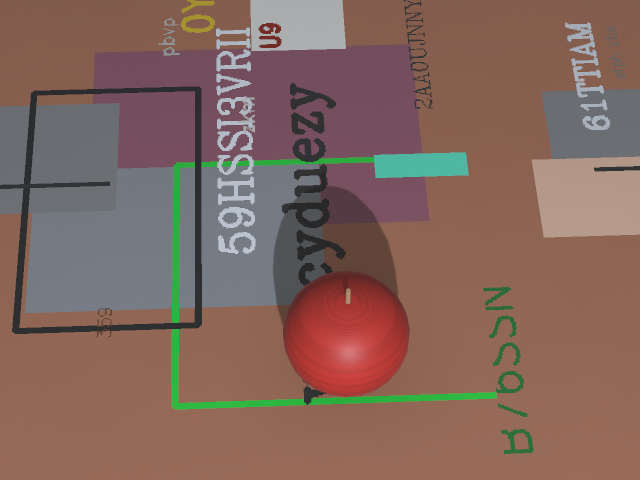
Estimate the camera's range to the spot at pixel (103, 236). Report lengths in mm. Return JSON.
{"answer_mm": 849}

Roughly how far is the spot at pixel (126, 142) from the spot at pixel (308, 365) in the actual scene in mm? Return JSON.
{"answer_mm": 202}

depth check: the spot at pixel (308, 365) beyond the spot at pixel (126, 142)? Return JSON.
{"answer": false}

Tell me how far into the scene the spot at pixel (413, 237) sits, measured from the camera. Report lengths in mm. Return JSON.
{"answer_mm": 851}

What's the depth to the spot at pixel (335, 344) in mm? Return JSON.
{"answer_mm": 751}

